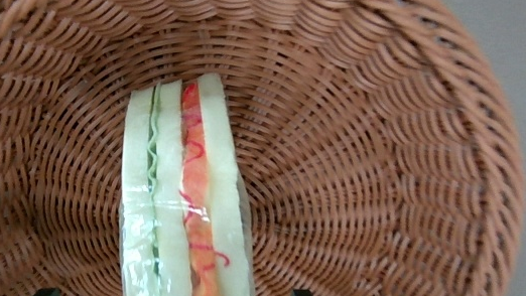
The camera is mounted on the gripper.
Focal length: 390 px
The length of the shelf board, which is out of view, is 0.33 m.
Gripper needs to face the basket at (x=366, y=126). What's the shift across and up/down? Measure in mm. A rough figure will do. Number only. Use signs: + is right and down.
Answer: (97, -68)
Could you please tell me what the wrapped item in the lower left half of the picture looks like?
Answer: A wrapped sandwich
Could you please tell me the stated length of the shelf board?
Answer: The shelf board's stated length is 0.33 m.
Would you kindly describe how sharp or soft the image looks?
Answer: The image looks a little soft and low in resolution.
Under 50 mm from my fingertips to the sandwich at (x=185, y=256)? Yes or no?
Answer: Yes
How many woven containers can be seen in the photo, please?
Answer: Just one
